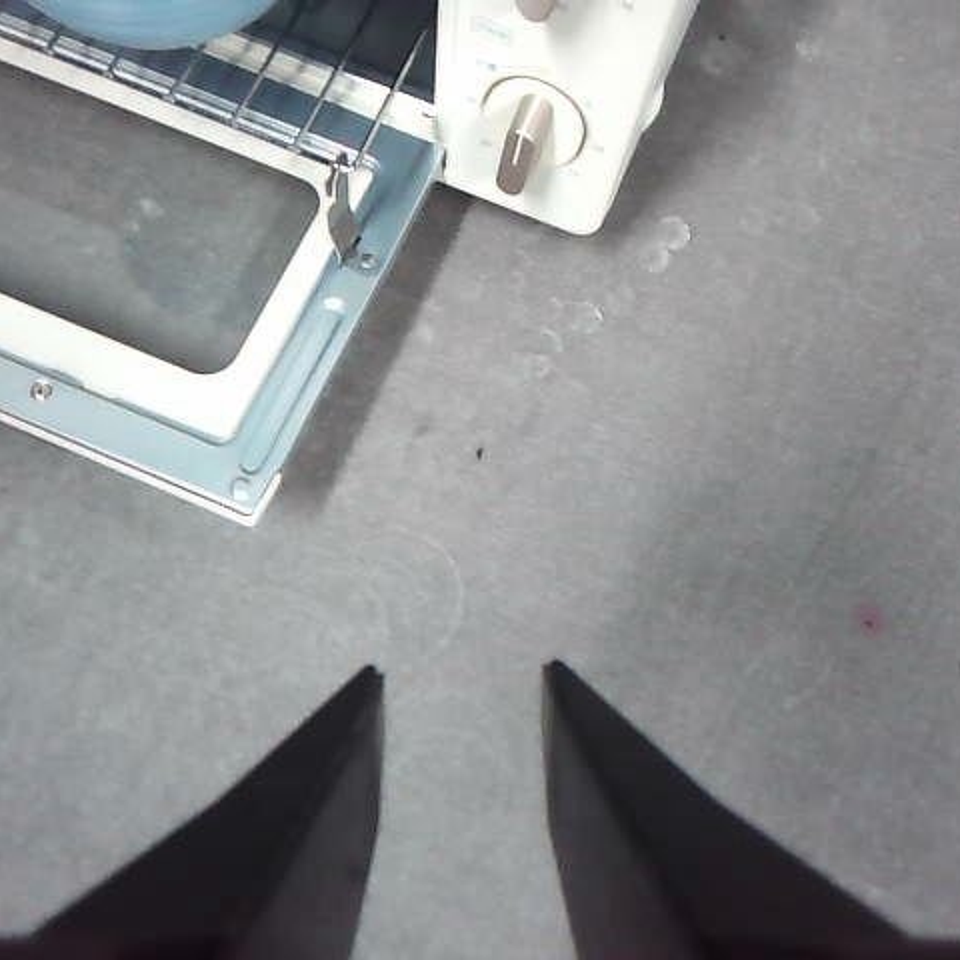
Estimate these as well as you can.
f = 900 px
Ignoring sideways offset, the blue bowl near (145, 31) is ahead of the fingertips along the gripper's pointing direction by 0.22 m.
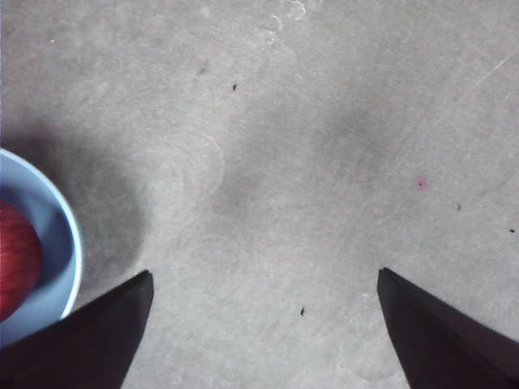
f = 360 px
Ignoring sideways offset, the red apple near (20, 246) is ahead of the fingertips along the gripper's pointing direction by 0.06 m.
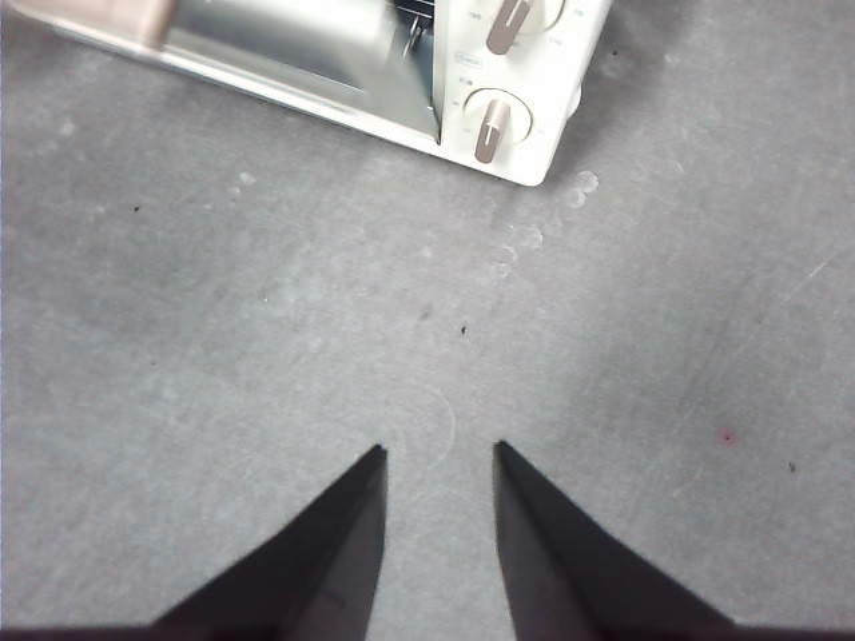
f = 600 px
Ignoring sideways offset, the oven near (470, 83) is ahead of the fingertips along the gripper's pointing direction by 0.22 m.
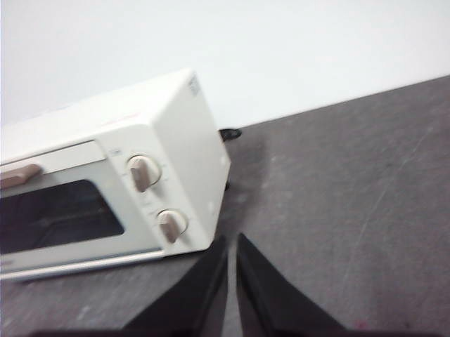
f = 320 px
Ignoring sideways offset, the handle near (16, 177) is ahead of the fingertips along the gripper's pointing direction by 0.20 m.
